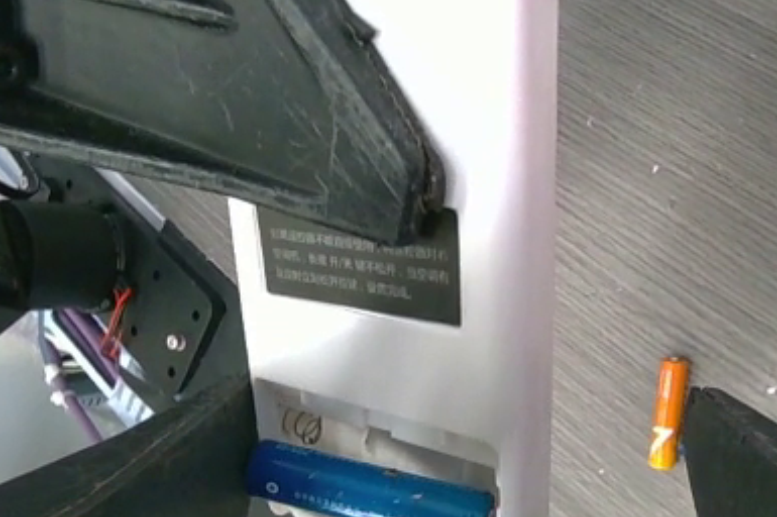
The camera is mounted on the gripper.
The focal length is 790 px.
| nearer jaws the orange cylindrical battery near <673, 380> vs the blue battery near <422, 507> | the blue battery |
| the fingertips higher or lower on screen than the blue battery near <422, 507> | higher |
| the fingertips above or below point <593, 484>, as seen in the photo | above |
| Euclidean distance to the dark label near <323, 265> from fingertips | 44 mm |
